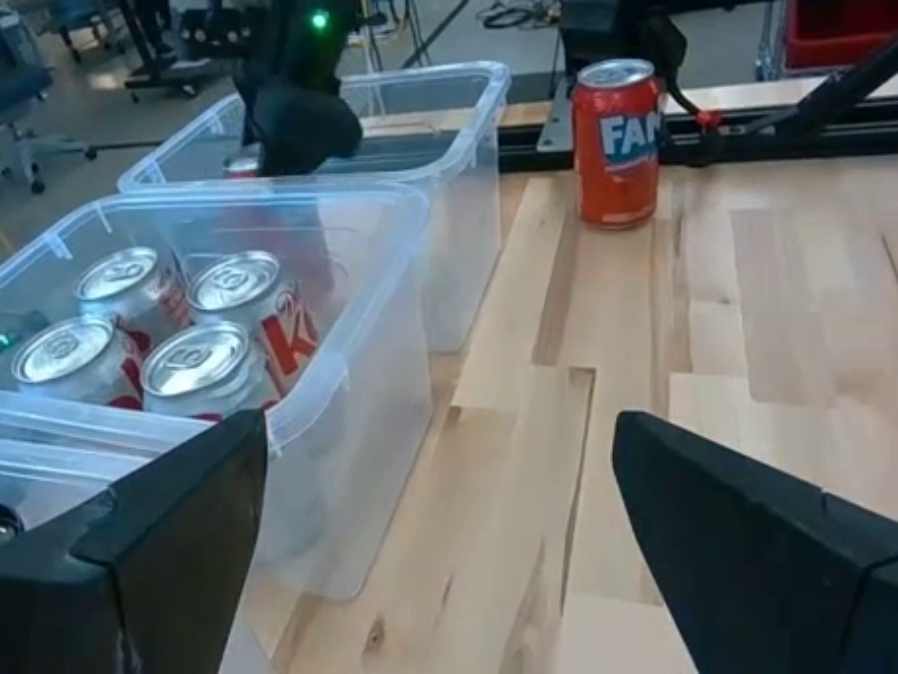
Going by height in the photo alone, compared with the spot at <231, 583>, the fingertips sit higher.
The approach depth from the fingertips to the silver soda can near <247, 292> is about 23.2 centimeters.
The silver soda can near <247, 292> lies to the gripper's left.
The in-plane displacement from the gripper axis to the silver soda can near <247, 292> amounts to 8.5 centimeters left and 4.5 centimeters down.
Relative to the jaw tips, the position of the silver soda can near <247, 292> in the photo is higher.
